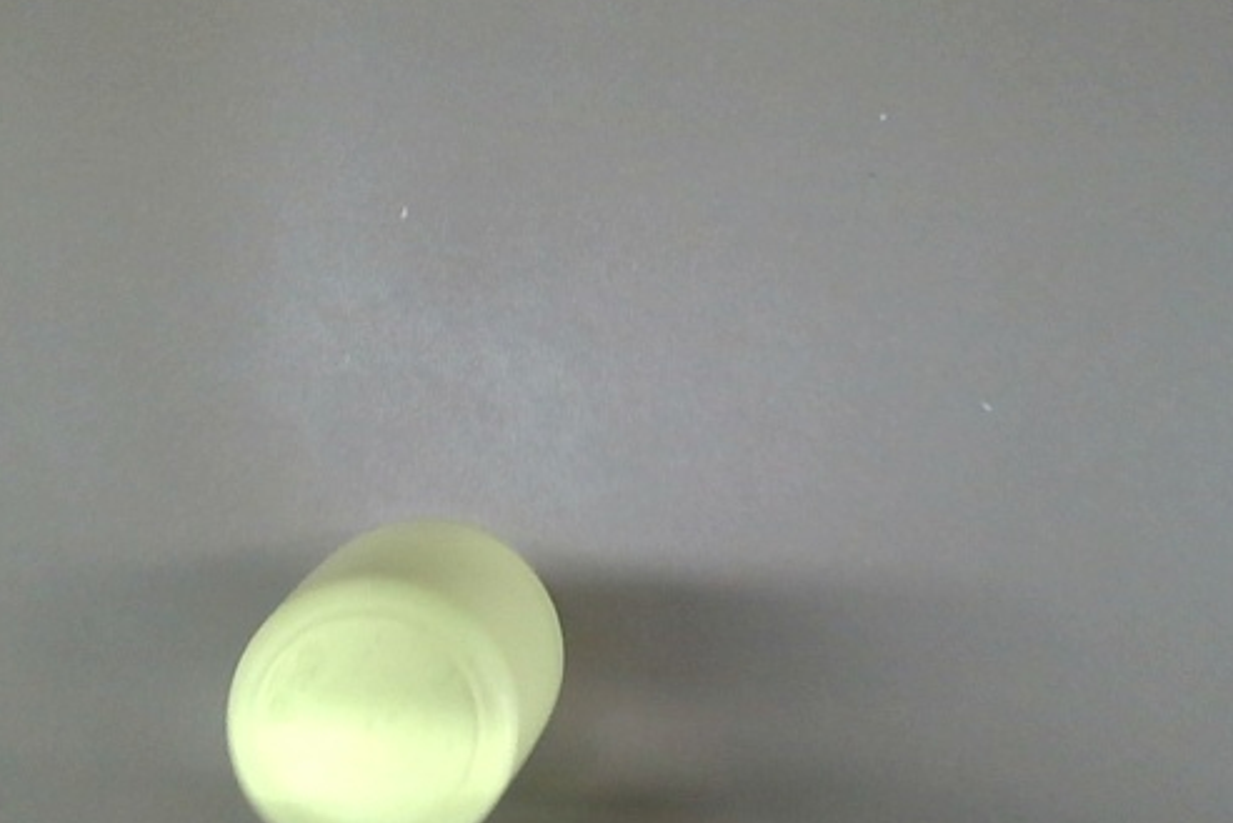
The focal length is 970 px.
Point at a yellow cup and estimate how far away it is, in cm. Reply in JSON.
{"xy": [396, 691], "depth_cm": 18.3}
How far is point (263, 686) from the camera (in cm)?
18.4
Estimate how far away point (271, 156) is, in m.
0.265
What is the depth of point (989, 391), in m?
0.262
